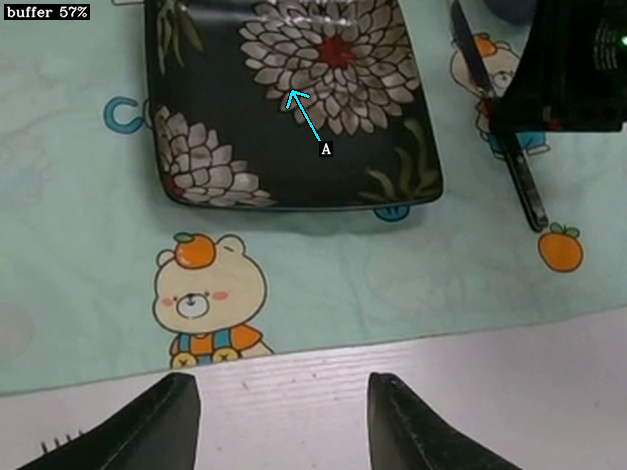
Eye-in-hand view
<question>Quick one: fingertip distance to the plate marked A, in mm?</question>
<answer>377</answer>
